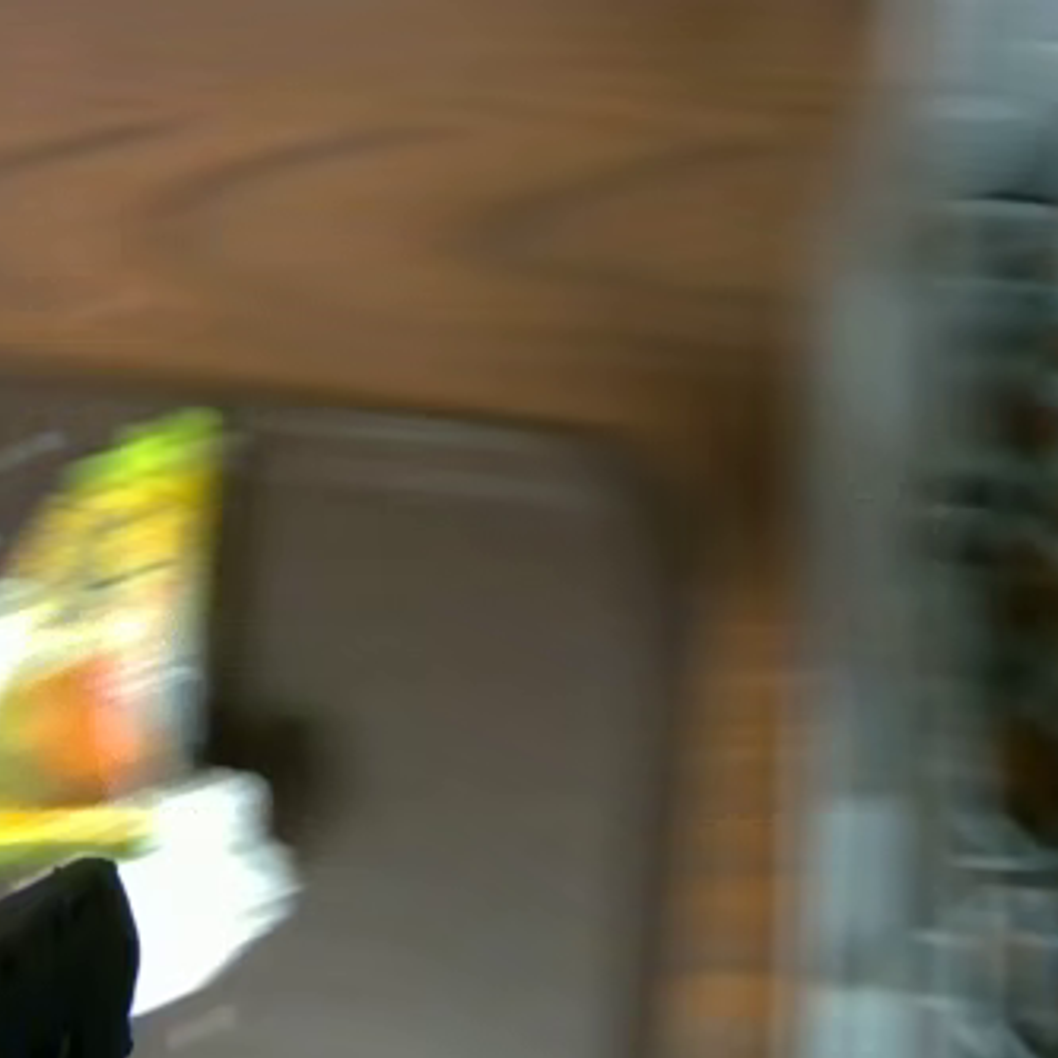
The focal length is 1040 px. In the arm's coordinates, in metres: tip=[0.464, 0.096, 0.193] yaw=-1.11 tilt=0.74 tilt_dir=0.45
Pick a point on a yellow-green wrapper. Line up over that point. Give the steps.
Yellow-green wrapper: pixel (74, 649)
Spot straight below the gripper: (614, 914)
Error right in the image ≈ -0.143 m
Error up in the image ≈ 0.064 m
Image right, in the arm's axes = (cos(yaw), sin(yaw)) = (cos(-1.11), sin(-1.11)) = (0.445, -0.896)
Image up, in the arm's axes = (-sin(yaw), cos(yaw)) = (0.896, 0.445)
Move = error right × image right + error up × image up = -0.143 × (0.445, -0.896) + 0.064 × (0.896, 0.445) = (-0.006, 0.157) m
New position = tip + move = (0.464, 0.096) + (-0.006, 0.157) = (0.458, 0.253) m
Length of the move = √((-0.006)² + 0.157²) = 0.157 m
Lined up before moving (within 0.02 m)? 0.157 ≥ 0.02, so no
